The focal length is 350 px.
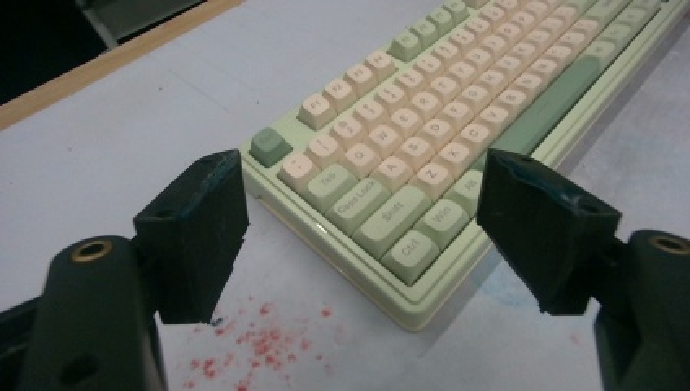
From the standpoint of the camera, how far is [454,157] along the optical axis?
185mm

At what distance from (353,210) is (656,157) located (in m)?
0.181

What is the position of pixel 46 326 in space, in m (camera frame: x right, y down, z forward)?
(-0.047, 0.021, 0.055)

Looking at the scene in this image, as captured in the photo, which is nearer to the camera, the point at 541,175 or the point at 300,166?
the point at 541,175

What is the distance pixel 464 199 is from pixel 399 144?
51mm

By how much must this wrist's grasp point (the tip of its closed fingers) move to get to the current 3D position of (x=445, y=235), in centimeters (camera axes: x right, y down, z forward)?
(4.1, 2.3, 5.4)

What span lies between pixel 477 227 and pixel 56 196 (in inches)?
11.20

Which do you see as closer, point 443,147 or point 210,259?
point 210,259

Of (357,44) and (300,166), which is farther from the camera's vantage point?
(357,44)

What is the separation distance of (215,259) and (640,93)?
286 mm

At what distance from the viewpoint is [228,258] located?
0.094 m

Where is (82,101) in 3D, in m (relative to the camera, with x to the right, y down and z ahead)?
(-0.245, -0.087, 0.325)

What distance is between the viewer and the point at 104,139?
0.940 feet

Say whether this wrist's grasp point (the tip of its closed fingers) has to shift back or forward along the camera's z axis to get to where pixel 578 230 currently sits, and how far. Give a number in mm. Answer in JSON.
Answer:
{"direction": "back", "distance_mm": 34}

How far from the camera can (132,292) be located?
62 mm

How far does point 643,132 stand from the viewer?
0.215 meters

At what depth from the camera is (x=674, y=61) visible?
0.249 metres

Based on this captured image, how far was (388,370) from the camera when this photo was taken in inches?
6.14

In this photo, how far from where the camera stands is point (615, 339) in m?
0.066

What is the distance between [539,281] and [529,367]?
8.9 cm

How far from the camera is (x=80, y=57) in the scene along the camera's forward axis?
1.367m

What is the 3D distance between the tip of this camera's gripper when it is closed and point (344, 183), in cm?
7.6

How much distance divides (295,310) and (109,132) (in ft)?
0.760

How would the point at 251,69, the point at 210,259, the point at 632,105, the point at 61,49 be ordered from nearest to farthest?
the point at 210,259
the point at 632,105
the point at 251,69
the point at 61,49

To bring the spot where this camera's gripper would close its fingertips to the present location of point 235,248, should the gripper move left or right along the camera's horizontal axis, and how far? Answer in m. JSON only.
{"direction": "left", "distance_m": 0.035}

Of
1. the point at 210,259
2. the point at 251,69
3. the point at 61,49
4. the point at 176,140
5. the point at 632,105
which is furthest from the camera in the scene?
the point at 61,49

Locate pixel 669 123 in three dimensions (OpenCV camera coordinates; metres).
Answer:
(0.200, -0.045, 0.217)
